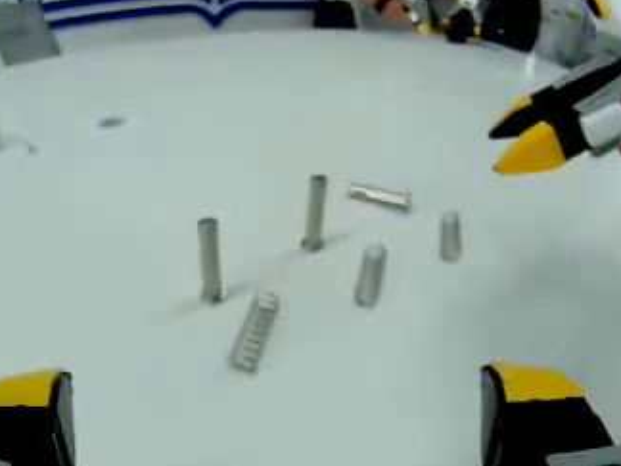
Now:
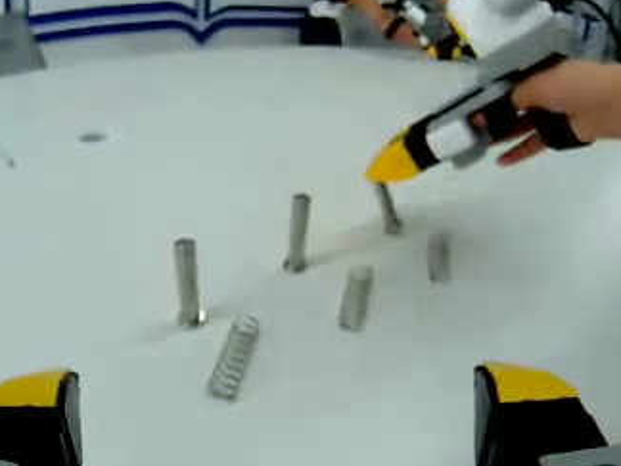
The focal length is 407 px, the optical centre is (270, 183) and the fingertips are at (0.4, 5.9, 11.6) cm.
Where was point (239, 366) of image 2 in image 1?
[259, 340]
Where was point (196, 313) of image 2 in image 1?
[218, 290]
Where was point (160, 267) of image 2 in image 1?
[183, 246]
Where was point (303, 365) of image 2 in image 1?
[319, 341]
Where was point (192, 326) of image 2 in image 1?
[214, 303]
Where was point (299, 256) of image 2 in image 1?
[317, 234]
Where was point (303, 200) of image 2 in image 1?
[320, 181]
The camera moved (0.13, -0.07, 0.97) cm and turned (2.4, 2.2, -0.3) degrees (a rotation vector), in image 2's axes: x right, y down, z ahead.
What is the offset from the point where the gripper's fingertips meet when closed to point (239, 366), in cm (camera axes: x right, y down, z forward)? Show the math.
Same point in image 1: (259, 340)
Lens distortion: too large to triangulate
Depth ~ 20.3 cm
Right of the camera ~ -1.7 cm
Down from the camera ~ 9.9 cm
Offset = (right, down, depth) - fingertips = (-1.7, 9.9, 20.3) - (0.4, 5.9, 11.6) = (-2.1, 4.0, 8.7) cm
Between the fingers? no
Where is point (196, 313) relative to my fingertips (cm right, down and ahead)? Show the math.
Same point in image 1: (218, 290)
Lens distortion: small
Without the rotation = (218, 290) rotated by (-2.4, -2.2, 0.3) degrees = (201, 309)
Parallax in x = 201 - 196 = 5 px, too small to triangulate
Depth ~ 22.9 cm
Right of the camera ~ -4.3 cm
Down from the camera ~ 7.7 cm
Offset = (right, down, depth) - fingertips = (-4.3, 7.7, 22.9) - (0.4, 5.9, 11.6) = (-4.7, 1.8, 11.3) cm
Between the fingers? no
